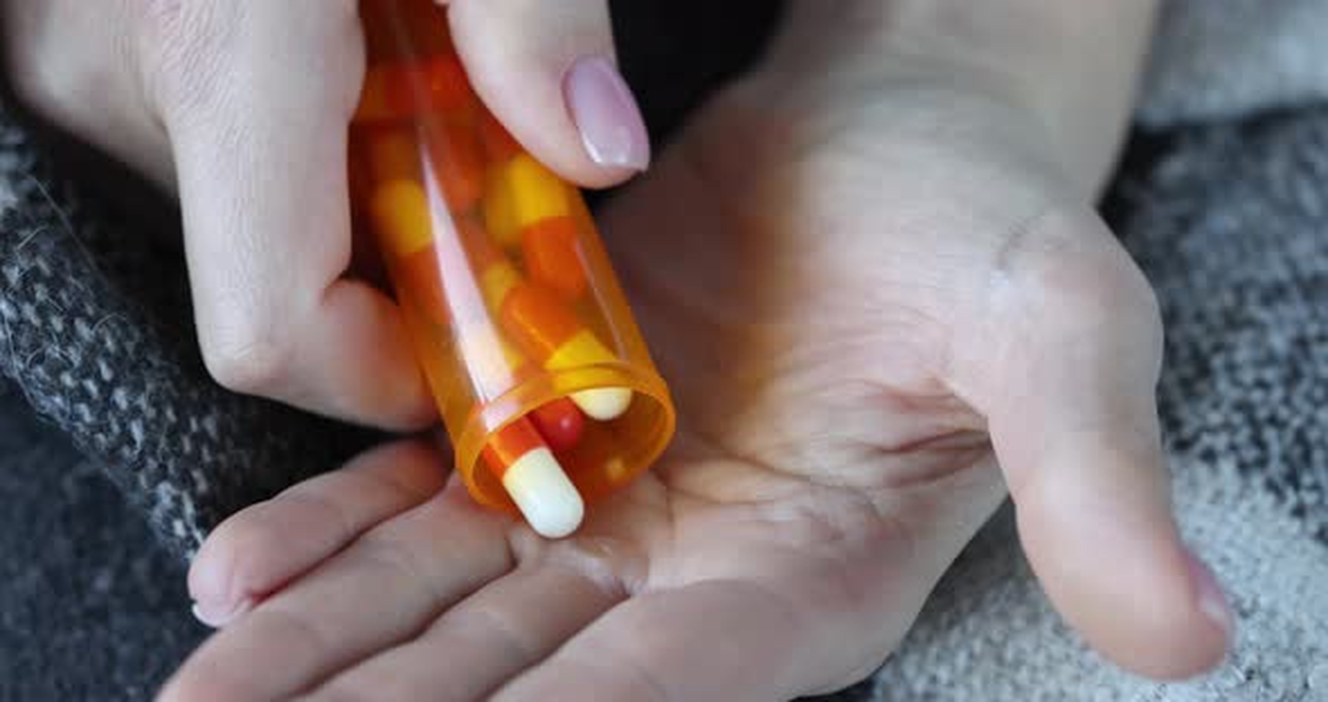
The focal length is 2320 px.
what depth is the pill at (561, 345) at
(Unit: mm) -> 276 millimetres.
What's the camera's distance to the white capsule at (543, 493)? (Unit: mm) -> 274 millimetres.
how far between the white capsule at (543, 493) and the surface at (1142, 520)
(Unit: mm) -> 74 millimetres.
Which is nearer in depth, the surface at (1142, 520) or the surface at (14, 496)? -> The surface at (1142, 520).
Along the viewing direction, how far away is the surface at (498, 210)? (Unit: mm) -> 291 millimetres.
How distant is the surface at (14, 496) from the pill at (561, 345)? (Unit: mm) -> 94 millimetres.
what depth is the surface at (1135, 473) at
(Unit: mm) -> 238 millimetres.
